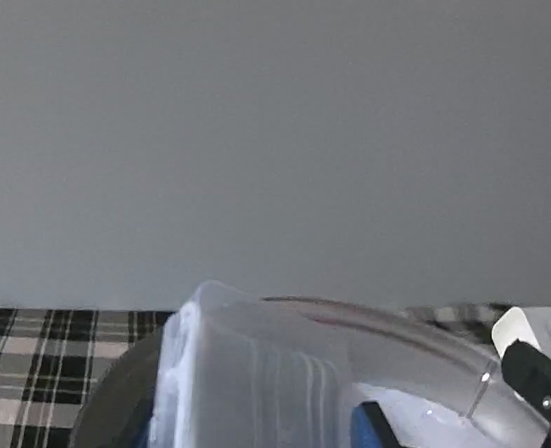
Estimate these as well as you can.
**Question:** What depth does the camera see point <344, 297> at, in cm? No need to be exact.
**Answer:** Maybe 41 centimeters.

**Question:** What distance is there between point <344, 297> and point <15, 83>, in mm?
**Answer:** About 344 millimeters apart.

